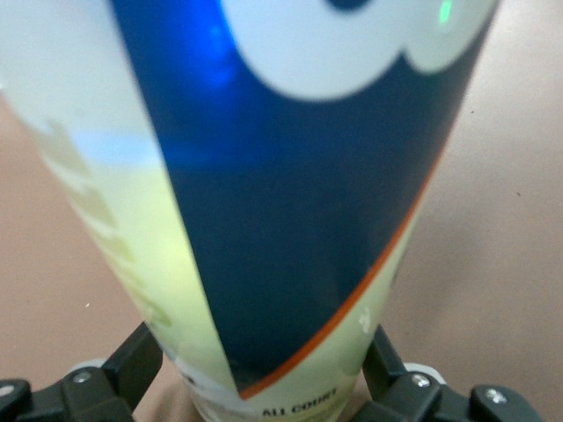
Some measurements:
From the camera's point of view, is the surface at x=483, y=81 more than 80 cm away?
no
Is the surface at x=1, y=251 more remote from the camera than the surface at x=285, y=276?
yes
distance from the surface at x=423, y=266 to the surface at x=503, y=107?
24.3 cm
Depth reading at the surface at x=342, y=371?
11.2 cm
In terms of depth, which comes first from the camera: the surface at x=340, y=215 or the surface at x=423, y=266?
the surface at x=340, y=215
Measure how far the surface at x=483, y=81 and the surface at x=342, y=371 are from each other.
40.9 cm
